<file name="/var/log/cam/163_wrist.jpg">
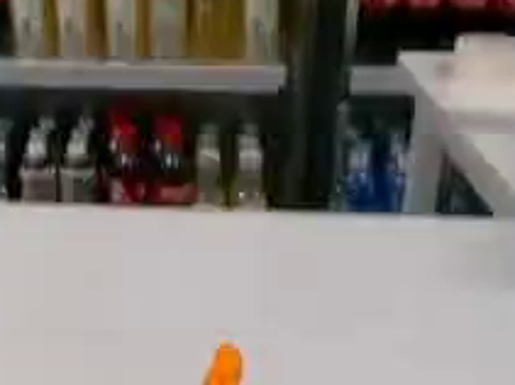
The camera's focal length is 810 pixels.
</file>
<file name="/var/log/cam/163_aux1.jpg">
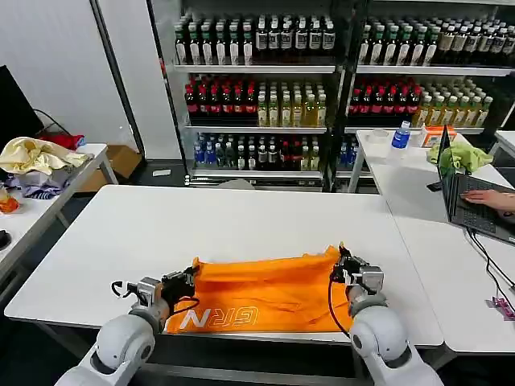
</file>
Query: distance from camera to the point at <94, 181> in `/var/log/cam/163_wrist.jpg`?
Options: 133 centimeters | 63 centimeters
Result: 133 centimeters
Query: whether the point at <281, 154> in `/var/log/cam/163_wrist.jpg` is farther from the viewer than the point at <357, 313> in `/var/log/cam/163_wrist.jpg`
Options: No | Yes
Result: Yes
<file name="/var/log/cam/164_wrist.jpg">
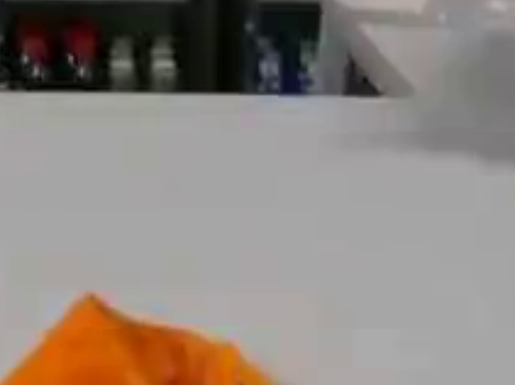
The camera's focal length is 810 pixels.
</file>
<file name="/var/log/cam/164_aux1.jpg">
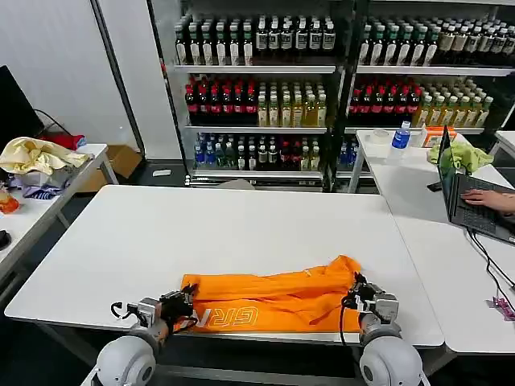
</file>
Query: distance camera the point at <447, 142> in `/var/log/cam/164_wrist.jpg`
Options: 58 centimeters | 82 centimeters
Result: 58 centimeters
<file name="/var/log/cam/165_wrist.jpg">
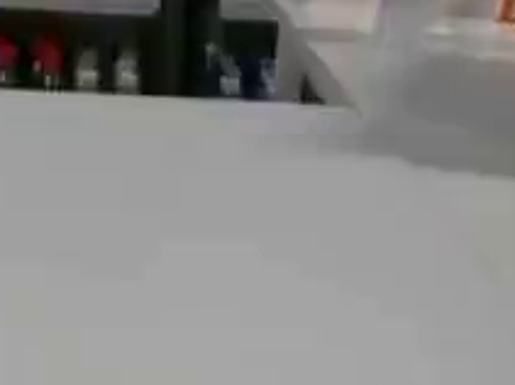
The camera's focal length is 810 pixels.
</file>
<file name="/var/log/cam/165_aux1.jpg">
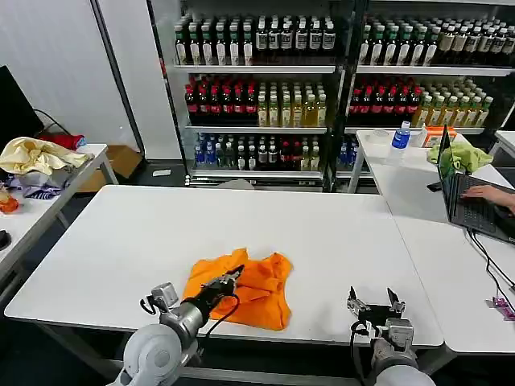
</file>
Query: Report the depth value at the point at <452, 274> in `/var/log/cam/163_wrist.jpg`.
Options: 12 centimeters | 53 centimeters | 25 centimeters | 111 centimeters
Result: 53 centimeters
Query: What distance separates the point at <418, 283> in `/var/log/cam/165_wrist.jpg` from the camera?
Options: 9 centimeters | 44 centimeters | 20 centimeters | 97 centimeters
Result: 44 centimeters
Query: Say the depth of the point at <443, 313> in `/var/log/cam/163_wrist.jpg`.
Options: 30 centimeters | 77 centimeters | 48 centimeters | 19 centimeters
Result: 48 centimeters
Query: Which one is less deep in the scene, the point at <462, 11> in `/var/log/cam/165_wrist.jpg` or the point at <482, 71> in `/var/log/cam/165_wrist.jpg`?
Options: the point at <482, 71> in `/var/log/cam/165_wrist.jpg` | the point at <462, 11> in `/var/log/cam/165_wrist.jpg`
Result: the point at <482, 71> in `/var/log/cam/165_wrist.jpg`
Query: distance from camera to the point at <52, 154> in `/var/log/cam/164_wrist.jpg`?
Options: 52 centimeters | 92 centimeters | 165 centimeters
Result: 52 centimeters
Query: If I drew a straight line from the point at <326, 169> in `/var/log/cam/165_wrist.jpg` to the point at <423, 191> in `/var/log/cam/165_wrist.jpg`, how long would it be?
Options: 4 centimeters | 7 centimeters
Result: 7 centimeters
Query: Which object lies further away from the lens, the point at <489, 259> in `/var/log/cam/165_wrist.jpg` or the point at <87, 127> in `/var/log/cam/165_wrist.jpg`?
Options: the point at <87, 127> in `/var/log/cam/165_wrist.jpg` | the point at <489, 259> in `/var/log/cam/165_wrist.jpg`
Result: the point at <87, 127> in `/var/log/cam/165_wrist.jpg`
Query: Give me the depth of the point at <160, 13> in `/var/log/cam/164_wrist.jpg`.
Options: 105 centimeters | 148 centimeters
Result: 148 centimeters
